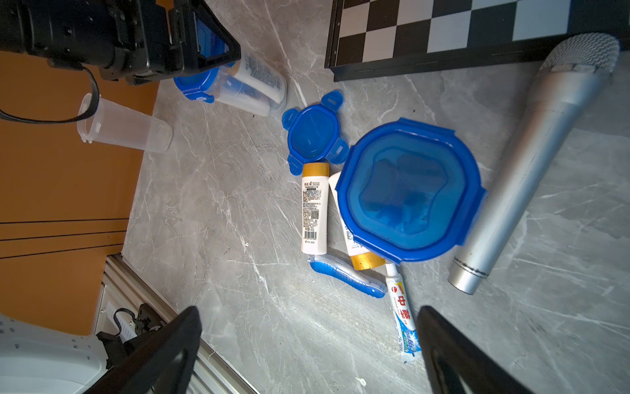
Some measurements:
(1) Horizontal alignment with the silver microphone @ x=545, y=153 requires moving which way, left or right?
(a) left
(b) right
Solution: b
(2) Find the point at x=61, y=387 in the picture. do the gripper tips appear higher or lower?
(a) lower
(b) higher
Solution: b
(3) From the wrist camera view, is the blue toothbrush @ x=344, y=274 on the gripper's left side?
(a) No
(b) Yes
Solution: a
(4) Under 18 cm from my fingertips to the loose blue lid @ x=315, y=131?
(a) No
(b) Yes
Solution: a
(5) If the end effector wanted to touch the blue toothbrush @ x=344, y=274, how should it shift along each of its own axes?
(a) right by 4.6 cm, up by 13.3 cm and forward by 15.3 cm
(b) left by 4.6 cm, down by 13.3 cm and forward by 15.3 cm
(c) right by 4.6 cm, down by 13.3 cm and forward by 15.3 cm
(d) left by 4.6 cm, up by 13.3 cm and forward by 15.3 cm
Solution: c
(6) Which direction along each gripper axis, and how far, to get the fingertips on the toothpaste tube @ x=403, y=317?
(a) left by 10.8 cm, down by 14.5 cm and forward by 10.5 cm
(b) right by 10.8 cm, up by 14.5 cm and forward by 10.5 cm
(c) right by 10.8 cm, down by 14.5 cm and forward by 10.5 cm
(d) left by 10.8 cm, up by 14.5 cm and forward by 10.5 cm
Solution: c
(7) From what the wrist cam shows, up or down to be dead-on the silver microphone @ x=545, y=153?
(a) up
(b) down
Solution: a
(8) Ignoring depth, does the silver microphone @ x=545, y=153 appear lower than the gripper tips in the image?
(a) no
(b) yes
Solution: a
